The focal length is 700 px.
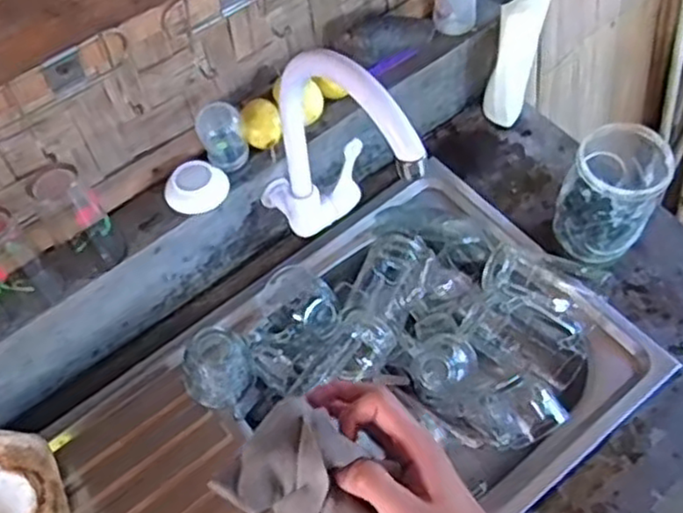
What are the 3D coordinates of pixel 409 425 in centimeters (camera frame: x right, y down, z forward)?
(4.3, 10.9, 44.0)

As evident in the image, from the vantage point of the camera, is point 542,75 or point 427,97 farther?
point 542,75

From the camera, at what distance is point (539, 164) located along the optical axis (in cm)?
96.3

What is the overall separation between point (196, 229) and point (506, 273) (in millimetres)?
360

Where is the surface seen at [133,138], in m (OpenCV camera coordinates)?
(-0.224, -0.123, 0.773)

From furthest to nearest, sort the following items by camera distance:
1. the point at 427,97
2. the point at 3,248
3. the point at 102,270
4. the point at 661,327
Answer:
the point at 427,97, the point at 661,327, the point at 102,270, the point at 3,248

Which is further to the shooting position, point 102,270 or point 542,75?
point 542,75

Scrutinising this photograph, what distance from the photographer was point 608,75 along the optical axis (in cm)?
128.4

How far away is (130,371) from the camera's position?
2.759 ft

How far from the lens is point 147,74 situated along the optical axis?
743mm

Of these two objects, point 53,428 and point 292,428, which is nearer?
point 292,428

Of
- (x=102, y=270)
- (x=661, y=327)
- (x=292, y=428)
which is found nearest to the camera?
(x=292, y=428)

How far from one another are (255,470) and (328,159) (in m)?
0.513

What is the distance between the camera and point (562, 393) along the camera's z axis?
80.1cm

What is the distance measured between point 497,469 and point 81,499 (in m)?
0.490

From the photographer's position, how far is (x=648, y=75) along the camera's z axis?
1.371 m

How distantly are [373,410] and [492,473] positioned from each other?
46.0 cm

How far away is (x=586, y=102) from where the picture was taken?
1.256 meters

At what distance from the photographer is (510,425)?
754 millimetres

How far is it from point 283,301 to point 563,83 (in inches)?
26.36

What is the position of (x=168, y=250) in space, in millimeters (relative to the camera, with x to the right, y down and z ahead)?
(-192, -3, 783)

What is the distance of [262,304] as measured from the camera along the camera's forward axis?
0.832 meters

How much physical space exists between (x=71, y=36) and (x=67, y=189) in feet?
0.836
